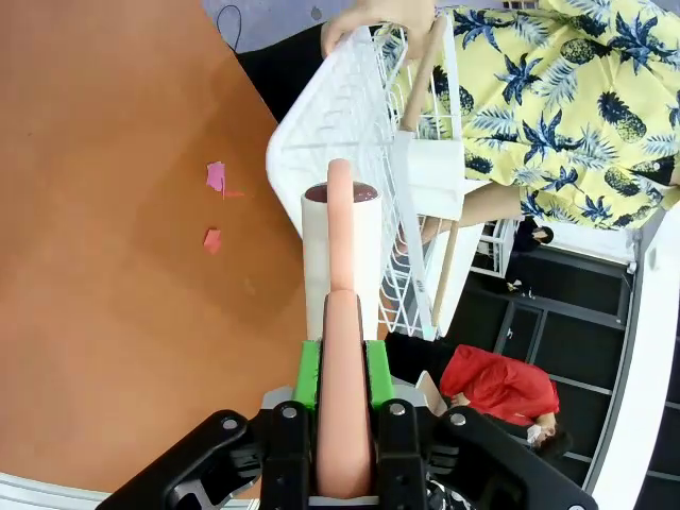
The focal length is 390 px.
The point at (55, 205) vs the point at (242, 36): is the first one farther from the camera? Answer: No.
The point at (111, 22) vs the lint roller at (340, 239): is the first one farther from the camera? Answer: Yes.
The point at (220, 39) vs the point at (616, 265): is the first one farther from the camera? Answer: No.
